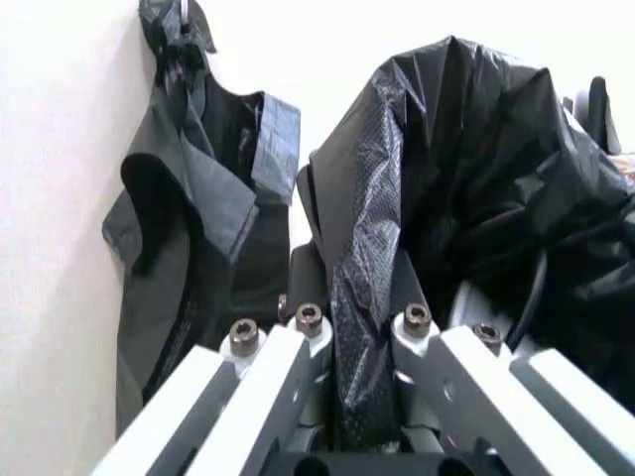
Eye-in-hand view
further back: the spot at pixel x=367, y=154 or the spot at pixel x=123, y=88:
The spot at pixel x=123, y=88
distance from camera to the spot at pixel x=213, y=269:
0.346 m
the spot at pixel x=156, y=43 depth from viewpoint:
0.358 m
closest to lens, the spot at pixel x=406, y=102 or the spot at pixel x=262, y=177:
The spot at pixel x=406, y=102
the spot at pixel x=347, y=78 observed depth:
0.594 m
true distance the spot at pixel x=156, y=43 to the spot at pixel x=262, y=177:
0.161 m
